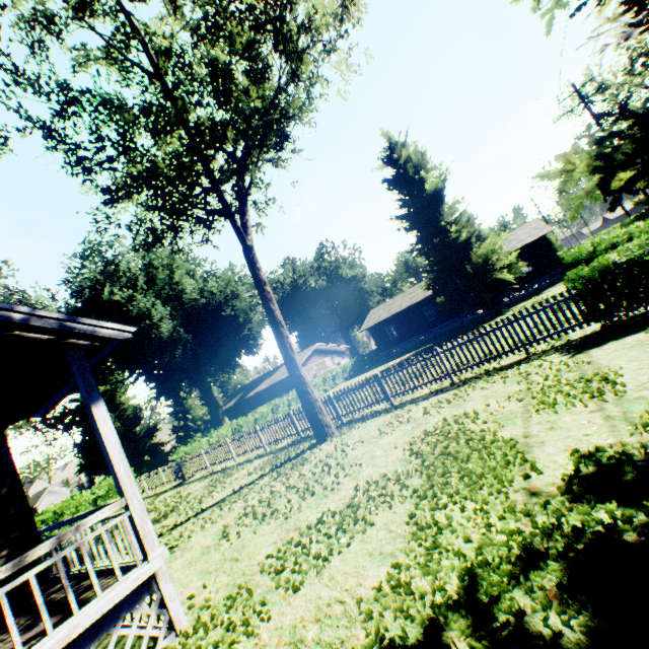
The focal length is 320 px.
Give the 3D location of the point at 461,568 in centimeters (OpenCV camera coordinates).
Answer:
(139, 246, 328)

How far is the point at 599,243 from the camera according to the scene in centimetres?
1658

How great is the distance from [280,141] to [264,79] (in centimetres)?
311

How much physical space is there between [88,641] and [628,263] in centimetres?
1280

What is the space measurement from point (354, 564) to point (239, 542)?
12.0 ft

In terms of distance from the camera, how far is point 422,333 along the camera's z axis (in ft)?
121

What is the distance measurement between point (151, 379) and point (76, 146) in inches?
1419

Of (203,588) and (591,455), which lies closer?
(591,455)

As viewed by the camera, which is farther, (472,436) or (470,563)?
(472,436)

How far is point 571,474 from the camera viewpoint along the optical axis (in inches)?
151

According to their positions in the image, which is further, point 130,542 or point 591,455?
point 130,542

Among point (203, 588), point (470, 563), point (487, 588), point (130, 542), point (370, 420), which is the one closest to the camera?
point (487, 588)

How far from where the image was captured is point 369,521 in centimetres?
506

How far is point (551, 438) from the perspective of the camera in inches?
195

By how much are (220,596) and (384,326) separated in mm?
35295

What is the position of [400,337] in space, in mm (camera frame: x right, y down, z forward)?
(8905, 1494, 38250)

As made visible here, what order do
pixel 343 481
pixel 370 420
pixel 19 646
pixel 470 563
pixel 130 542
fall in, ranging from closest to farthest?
1. pixel 470 563
2. pixel 19 646
3. pixel 130 542
4. pixel 343 481
5. pixel 370 420

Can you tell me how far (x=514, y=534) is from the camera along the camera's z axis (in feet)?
11.2

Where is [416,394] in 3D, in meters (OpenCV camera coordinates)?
(3.53, 2.71, 12.49)

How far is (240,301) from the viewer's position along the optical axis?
35469 mm

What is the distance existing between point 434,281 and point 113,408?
168ft

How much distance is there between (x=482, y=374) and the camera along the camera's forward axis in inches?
420

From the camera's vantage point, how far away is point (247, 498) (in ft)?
31.9
